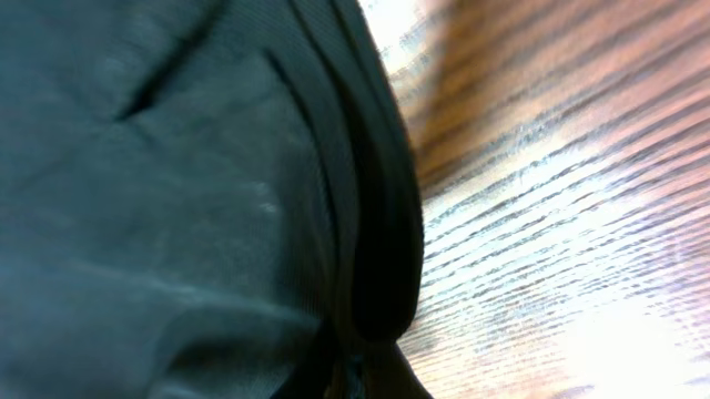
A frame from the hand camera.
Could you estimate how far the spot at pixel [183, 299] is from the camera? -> Around 12.5 cm.
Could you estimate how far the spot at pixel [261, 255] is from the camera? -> Around 10.8 cm.
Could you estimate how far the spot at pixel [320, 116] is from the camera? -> Around 8.5 cm.
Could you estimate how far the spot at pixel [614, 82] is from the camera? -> Around 7.2 cm.
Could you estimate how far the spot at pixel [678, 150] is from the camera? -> Around 7.6 cm.
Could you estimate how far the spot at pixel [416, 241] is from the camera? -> Around 10.0 cm.
